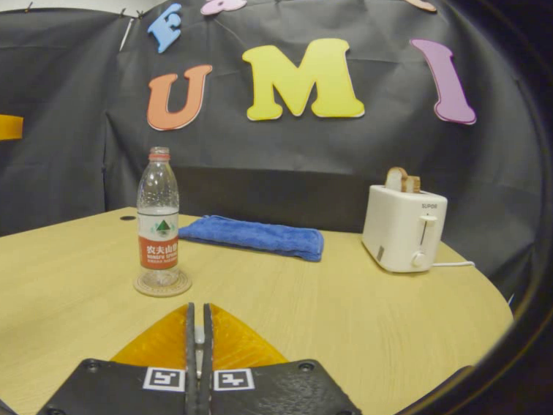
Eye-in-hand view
Input: Say whether the surface at column 84, row 56 is located less than 30 cm from the camera that shot this. Write 1 for yes and 0 for no.
Output: 0
Input: What's nearer the camera in this picture, the surface at column 17, row 269 or the surface at column 305, row 102? Answer in a sentence.
Output: In the depth comparison of the surface at column 17, row 269 and the surface at column 305, row 102, the closer one is the surface at column 17, row 269.
Input: What is the distance between the camera and the surface at column 48, row 189? A rough figure will do. Answer in a sentence.
Output: The distance between the lens and the surface at column 48, row 189 is 57 cm.
Input: Given the surface at column 313, row 98 and the surface at column 181, row 40, return the one closer to the camera. Answer in a sentence.
Output: Depth-wise, of the surface at column 313, row 98 and the surface at column 181, row 40, the nearer is the surface at column 313, row 98.
Input: What's the depth to the surface at column 320, row 181? A rough figure will do. Answer in a sentence.
Output: The surface at column 320, row 181 has a depth from the camera of 62 cm.
